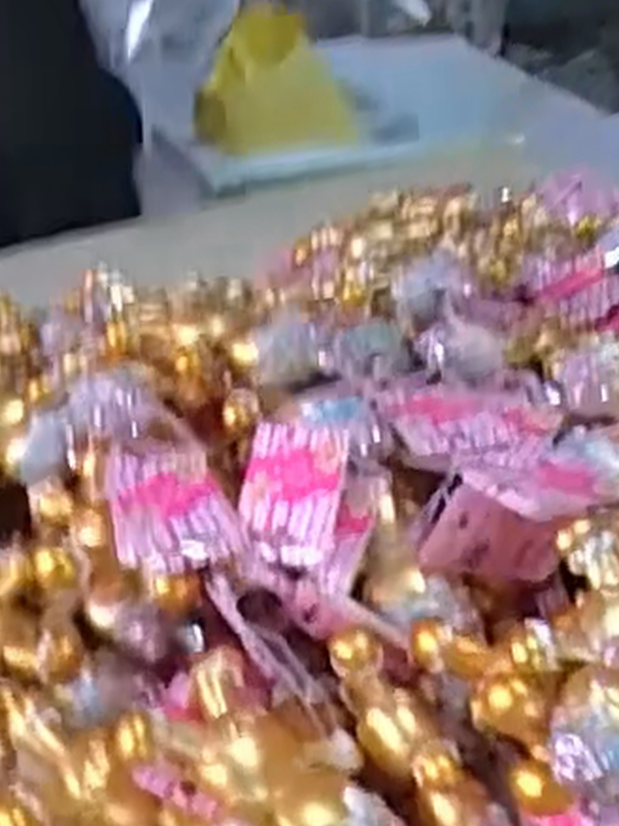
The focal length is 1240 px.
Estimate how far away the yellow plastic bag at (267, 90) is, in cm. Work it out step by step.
Endpoints: (195, 112), (356, 114)
Real size ≈ 16.9 cm
Size in pixels = √((356 − 195)² + (114 − 112)²) = 161 px
Distance = focal length × real size ÷ size in pixels = 1240 × 16.9 ÷ 161 = 130.2 cm
